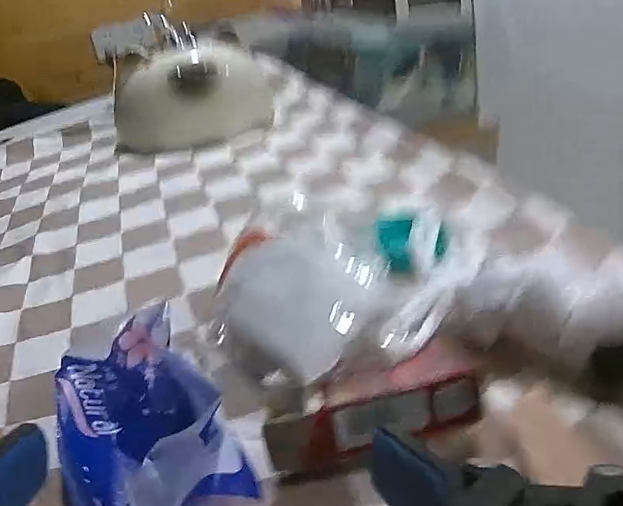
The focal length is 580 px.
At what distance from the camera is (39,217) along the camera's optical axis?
513 millimetres

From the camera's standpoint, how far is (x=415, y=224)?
37.7 centimetres

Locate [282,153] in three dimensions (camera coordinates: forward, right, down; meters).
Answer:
(0.559, -0.026, -0.097)

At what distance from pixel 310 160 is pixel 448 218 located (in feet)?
0.562

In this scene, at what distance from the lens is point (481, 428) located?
244 millimetres

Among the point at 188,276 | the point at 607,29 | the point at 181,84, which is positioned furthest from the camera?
the point at 607,29

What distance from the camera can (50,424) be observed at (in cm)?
27.2

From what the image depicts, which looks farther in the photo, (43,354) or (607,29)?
(607,29)

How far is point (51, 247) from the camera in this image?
453 millimetres

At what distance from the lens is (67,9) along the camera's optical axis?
1361 millimetres

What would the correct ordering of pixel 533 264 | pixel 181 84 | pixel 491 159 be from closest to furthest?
pixel 533 264 < pixel 181 84 < pixel 491 159

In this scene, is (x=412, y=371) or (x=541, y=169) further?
(x=541, y=169)

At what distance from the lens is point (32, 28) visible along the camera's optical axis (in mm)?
1339

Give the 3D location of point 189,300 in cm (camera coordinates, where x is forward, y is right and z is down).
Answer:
(36.0, -7.7, 3.0)

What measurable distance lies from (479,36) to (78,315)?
3.864 ft

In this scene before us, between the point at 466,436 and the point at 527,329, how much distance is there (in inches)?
2.50

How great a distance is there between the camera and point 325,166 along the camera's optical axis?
1.700ft

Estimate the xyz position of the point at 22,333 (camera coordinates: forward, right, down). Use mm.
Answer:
(347, -190, 52)

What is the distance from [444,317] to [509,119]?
1110mm

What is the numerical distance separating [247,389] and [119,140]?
1.448ft

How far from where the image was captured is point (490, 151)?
1.341m

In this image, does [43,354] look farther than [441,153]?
No

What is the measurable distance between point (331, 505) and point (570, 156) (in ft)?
3.534
